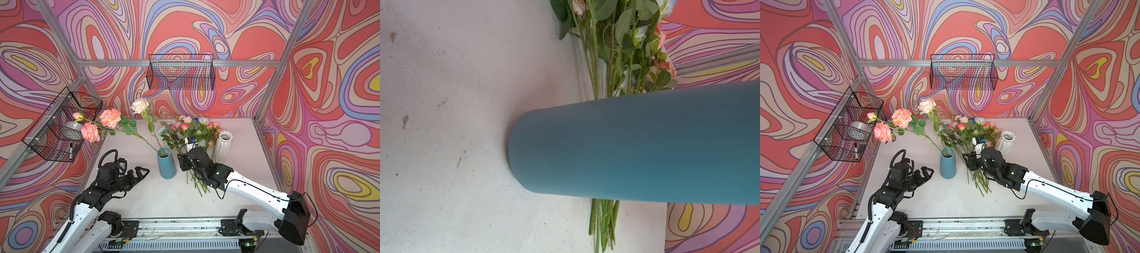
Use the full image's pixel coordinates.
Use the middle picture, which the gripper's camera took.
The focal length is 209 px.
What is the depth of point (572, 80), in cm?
33.6
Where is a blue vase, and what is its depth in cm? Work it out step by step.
Pixel: (648, 144)
Opposite edges: (647, 93), (647, 201)
Apparent span = 201 - 93 = 108 px
True span ≈ 7.6 cm
Depth = focal length · true span / apparent span = 209 · 7.6 / 108 = 14.7 cm
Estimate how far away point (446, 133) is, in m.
0.20
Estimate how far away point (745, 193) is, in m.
0.12
